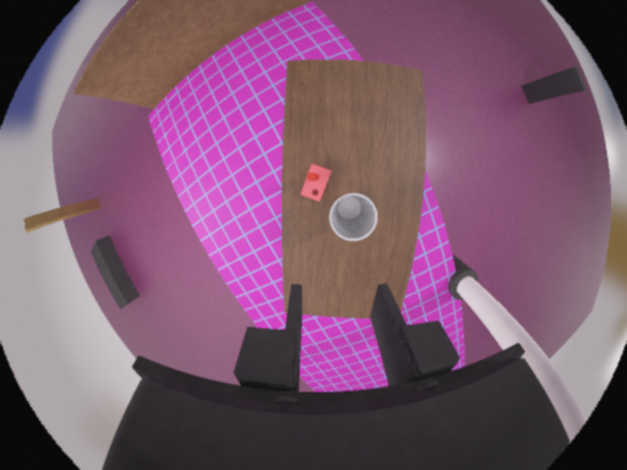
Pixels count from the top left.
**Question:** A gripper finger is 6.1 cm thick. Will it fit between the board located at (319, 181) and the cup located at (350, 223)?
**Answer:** no

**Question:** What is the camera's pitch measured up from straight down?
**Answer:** approximately 17°

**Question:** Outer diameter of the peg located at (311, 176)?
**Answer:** approximately 1.5 cm

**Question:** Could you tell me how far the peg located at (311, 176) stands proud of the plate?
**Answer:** approximately 6.6 cm

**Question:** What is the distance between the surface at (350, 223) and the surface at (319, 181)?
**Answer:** approximately 10.3 cm

